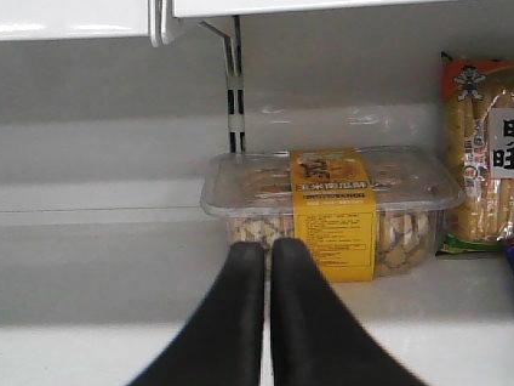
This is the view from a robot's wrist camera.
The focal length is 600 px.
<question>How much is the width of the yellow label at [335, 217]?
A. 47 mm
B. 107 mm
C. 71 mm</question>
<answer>C.</answer>
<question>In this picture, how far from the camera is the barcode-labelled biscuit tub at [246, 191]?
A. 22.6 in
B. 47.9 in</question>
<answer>A.</answer>
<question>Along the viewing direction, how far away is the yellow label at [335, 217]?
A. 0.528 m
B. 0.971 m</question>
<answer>A.</answer>
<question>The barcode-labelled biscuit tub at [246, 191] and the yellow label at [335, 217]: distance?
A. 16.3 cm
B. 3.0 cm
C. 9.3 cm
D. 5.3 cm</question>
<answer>C.</answer>
